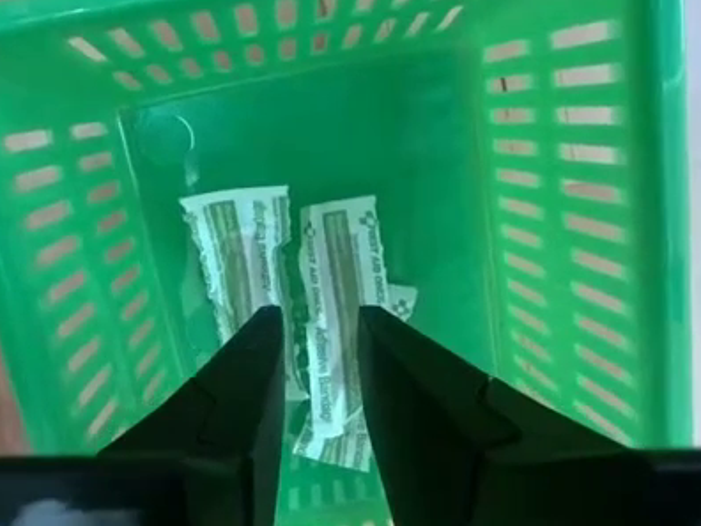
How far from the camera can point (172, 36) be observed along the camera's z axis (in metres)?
0.099

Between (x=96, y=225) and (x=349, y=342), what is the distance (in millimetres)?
70

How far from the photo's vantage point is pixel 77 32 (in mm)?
87

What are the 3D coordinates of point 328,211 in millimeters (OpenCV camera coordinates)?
(-6, -13, 145)

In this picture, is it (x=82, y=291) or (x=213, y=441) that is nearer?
(x=213, y=441)

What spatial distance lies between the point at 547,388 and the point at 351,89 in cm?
8.9

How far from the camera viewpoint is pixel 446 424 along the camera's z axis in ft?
0.236

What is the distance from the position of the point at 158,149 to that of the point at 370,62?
0.057 m

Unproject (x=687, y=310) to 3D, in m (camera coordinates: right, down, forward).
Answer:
(0.057, 0.008, 0.106)

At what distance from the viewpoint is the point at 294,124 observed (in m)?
0.142

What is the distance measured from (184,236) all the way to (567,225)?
8.9 centimetres

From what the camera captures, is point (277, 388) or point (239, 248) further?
point (239, 248)

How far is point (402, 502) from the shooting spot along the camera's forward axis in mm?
90

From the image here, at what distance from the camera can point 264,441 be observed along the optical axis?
0.239ft

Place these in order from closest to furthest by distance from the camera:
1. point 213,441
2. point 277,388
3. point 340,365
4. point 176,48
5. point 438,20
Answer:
1. point 213,441
2. point 277,388
3. point 176,48
4. point 438,20
5. point 340,365

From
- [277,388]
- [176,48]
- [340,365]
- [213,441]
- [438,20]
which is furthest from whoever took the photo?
[340,365]

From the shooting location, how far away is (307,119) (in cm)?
14.2

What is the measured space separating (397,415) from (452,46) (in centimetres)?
9.3

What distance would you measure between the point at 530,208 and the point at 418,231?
0.029 meters

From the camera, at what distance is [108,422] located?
11.8cm

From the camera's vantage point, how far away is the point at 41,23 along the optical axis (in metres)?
0.081

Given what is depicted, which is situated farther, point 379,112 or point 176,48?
point 379,112

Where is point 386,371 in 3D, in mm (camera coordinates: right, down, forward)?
(5, 17, 93)
